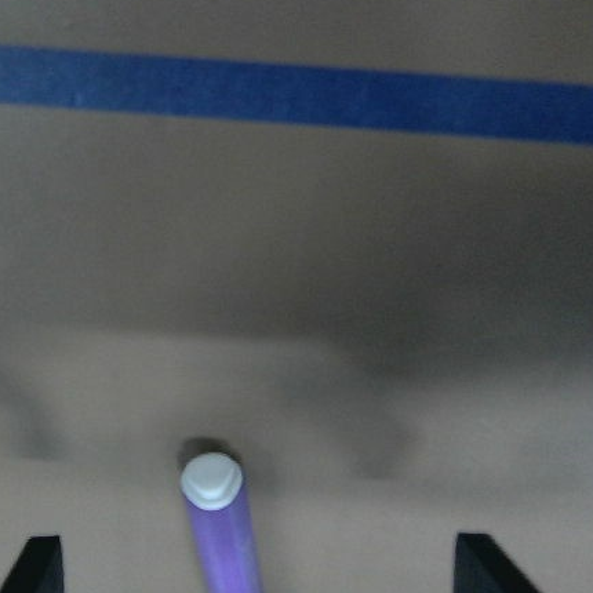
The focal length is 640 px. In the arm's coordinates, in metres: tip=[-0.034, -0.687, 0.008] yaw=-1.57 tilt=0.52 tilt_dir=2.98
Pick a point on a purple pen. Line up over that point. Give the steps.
Purple pen: pixel (224, 553)
Where the gripper would land: (262, 500)
Error right in the image ≈ -0.009 m
Error up in the image ≈ -0.010 m
Image right, in the arm's axes = (cos(yaw), sin(yaw)) = (cos(-1.57), sin(-1.57)) = (0.001, -1.000)
Image up, in the arm's axes = (-sin(yaw), cos(yaw)) = (1.000, 0.001)
Move = error right × image right + error up × image up = -0.009 × (0.001, -1.000) + (-0.010) × (1.000, 0.001) = (-0.010, 0.009) m
Goal = tip + move = (-0.034, -0.687) + (-0.010, 0.009) = (-0.044, -0.678) m
Length of the move = √((-0.010)² + 0.009²) = 0.013 m
Already lined up (within 0.02 m)? 0.013 < 0.02, so yes
